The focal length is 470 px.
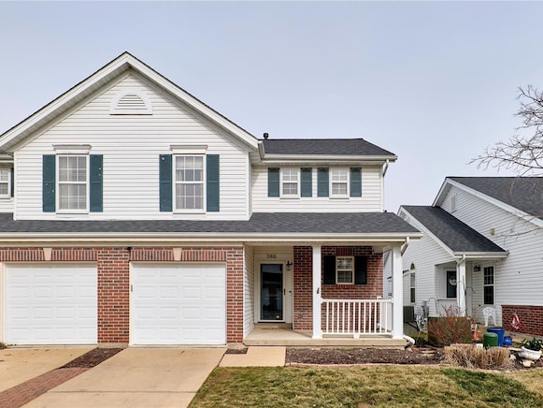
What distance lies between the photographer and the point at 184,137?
13.8 meters

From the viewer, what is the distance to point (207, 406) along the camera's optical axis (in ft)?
24.7

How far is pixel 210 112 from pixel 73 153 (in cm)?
415

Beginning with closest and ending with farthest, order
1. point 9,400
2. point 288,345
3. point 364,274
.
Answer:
point 9,400
point 288,345
point 364,274

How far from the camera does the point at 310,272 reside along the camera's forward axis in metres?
15.0

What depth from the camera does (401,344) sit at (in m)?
12.4

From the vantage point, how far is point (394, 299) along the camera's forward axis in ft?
42.4

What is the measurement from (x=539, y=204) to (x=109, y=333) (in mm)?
15232

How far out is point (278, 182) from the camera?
15648 mm

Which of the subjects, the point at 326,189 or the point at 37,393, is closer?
the point at 37,393

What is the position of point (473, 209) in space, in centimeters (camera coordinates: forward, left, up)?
(2026, -856, -22)

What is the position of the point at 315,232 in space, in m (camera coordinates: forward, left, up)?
(12.98, -1.20, -0.78)

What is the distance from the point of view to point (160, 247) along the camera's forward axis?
503 inches

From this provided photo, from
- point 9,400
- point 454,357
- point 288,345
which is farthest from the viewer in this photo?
point 288,345

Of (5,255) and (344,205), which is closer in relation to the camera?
(5,255)

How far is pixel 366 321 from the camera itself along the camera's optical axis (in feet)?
48.6

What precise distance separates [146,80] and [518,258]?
46.4 ft

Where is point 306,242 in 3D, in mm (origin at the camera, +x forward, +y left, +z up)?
(13083, -952, -1070)

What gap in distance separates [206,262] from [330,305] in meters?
4.51

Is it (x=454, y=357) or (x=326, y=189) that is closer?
(x=454, y=357)

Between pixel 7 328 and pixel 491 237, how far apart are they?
17.2m

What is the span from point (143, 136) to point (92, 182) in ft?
6.47

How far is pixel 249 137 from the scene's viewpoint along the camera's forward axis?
13.6 m
